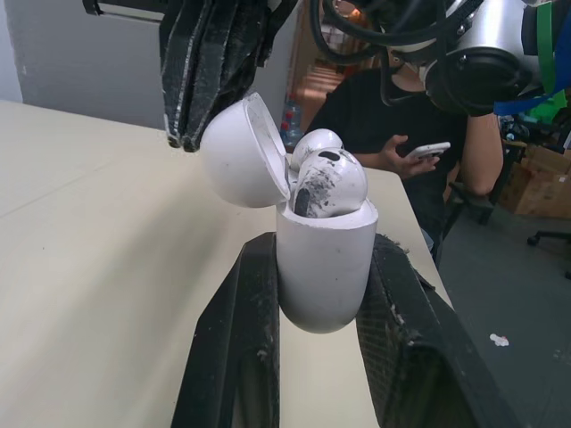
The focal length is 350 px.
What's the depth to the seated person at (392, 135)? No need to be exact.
Roughly 35 in.
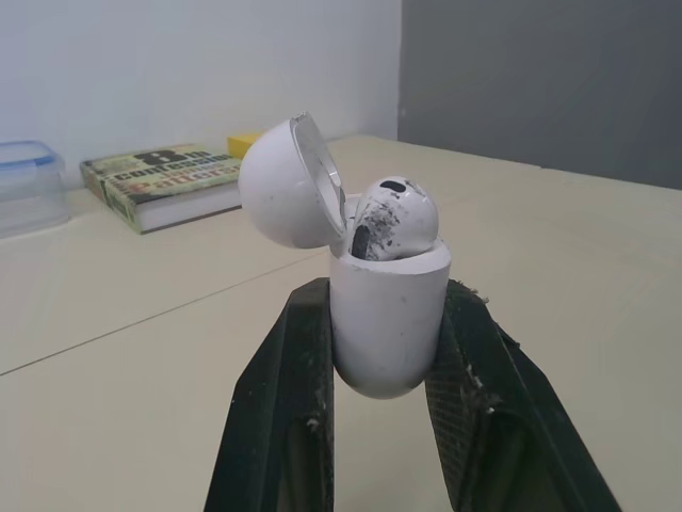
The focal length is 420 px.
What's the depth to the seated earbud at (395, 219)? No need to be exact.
Roughly 3 in.
